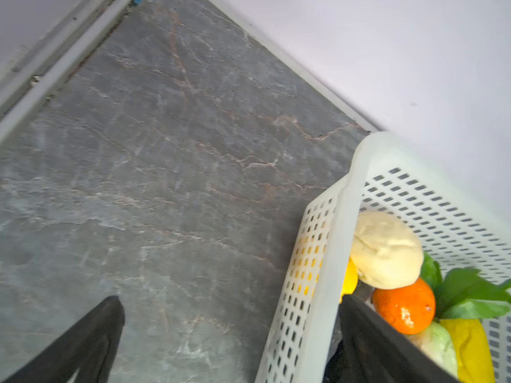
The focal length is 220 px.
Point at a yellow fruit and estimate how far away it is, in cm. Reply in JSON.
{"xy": [475, 345], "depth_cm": 19.9}
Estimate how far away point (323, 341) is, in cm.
12.4
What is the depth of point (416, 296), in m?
0.217
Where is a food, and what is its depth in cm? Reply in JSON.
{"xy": [386, 249], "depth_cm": 19.9}
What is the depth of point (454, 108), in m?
0.275
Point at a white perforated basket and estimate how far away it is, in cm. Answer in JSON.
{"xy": [391, 181], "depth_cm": 18.9}
